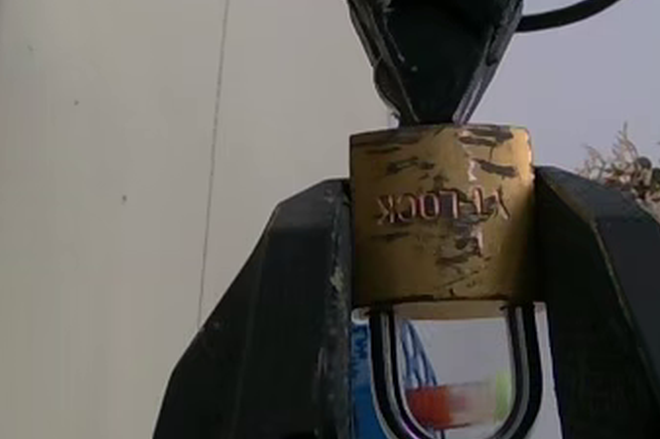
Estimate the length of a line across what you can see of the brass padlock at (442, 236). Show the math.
Real size ≈ 2.4 cm
Edges: (442, 127), (442, 317)
Apparent size = 317 - 127 = 190 px
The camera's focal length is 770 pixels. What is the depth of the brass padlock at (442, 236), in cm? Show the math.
Distance from the camera = focal length · real size / apparent size = 770 · 2.4 / 190 = 9.7 cm
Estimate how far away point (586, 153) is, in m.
0.827
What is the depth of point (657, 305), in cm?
6.8
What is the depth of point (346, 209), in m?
0.097
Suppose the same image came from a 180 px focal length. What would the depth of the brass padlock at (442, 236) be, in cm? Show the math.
Distance from the camera = focal length · real size / apparent size = 180 · 2.4 / 190 = 2.3 cm
